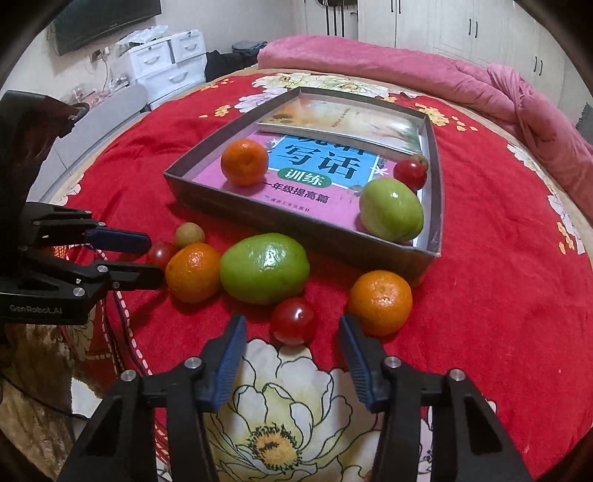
The true width of the red tomato near (293, 325) is 1.0 inches.
The real-world distance between the red tomato near (293, 325) and the green fruit near (264, 268) is approximately 1.4 inches.
The green fruit near (264, 268) measures 2.0 inches across.
